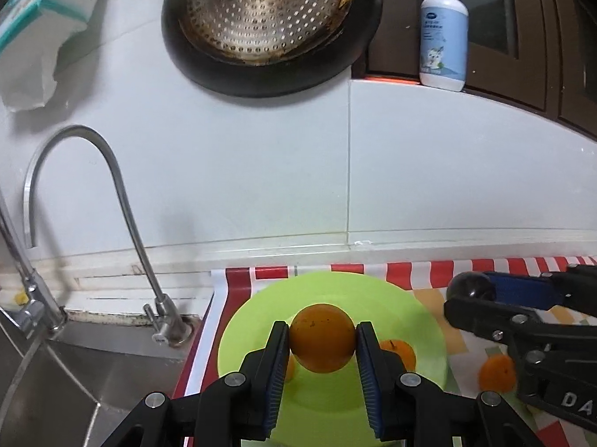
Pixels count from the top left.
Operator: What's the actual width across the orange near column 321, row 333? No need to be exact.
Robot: Around 3 cm across.
